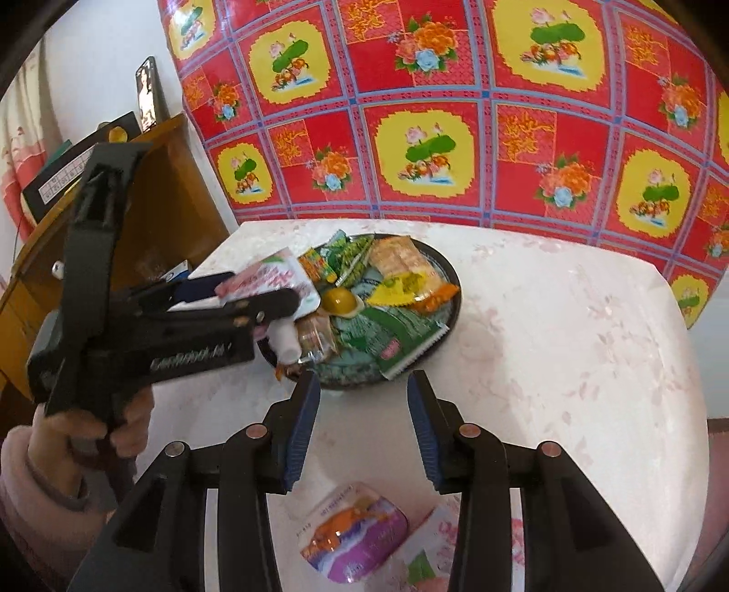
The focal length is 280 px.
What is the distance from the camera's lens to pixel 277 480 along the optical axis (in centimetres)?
6.1

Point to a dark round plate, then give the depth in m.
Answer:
(455, 305), 0.203 m

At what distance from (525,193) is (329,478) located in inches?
13.07

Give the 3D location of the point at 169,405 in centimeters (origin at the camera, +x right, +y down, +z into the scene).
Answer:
(-18.6, 9.5, 20.6)

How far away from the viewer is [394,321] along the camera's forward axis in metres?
0.174

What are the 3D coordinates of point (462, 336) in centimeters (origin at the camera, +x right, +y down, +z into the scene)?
(7.4, 2.4, 20.5)

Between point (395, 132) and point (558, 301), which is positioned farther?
point (395, 132)

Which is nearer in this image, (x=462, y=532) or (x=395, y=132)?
(x=462, y=532)

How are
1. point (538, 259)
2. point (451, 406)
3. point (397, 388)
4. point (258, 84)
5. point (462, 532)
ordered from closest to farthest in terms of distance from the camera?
point (462, 532) → point (451, 406) → point (397, 388) → point (538, 259) → point (258, 84)

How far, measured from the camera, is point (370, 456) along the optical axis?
0.157 meters

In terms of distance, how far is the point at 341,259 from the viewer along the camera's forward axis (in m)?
0.240

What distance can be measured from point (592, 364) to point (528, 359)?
0.185ft

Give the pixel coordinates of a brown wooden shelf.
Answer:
(182,191)

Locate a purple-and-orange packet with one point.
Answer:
(356,533)

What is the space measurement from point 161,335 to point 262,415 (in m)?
0.119

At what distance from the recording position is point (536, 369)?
17.0 cm

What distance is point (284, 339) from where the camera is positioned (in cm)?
16.7

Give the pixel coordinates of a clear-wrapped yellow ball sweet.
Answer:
[340, 301]

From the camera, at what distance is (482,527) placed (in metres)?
0.041

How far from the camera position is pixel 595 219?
23.7 cm

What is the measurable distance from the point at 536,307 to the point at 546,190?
0.150m
